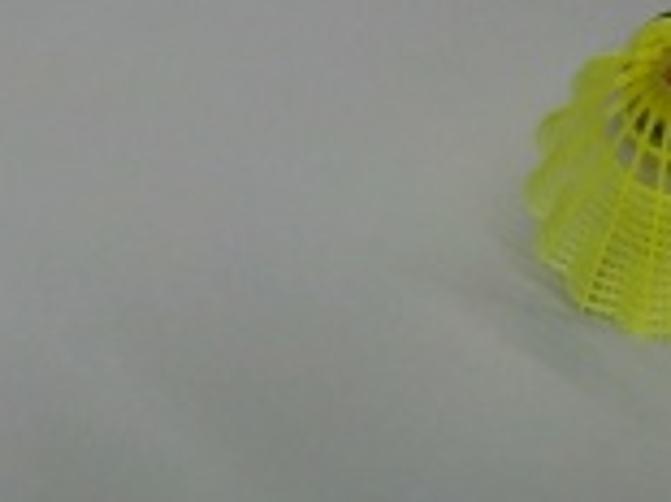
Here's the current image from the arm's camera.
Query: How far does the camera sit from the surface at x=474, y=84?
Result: Around 22.7cm.
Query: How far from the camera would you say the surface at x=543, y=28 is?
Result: Roughly 24.4cm from the viewpoint.
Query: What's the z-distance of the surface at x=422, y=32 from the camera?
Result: Around 24.0cm.
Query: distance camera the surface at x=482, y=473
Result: 15.9cm or so.
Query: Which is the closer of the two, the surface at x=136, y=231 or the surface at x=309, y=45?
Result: The surface at x=136, y=231, by the look of it.
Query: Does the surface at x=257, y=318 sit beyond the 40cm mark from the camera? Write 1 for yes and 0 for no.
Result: 0
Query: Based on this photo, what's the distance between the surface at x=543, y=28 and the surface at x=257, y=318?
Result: Somewhere around 11.9cm.
